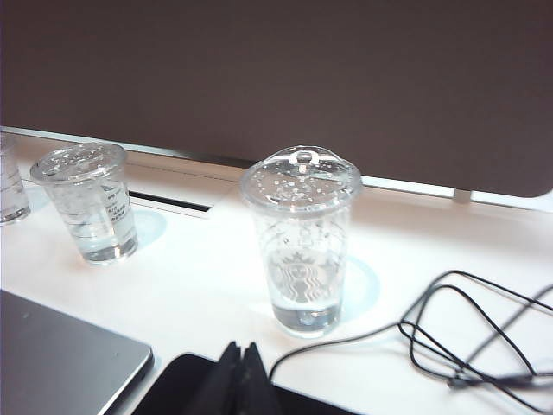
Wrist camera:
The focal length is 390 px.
> After a vertical cut through the gripper's center, which piece, left or right, should I keep to hold on to the laptop?
(A) right
(B) left
(B)
> To open up the sideways distance to the cup, should the arm shift right or left as seen by the wrist camera?
(A) right
(B) left
(A)
> To tow the cup toward the nearer side edge of the picture, do you pull it right?
(A) yes
(B) no
(B)
> If a perception system reported the laptop's side relative to the gripper in the camera view with left and right swapped by a bug, which side would it report, right or left?
(A) right
(B) left
(A)
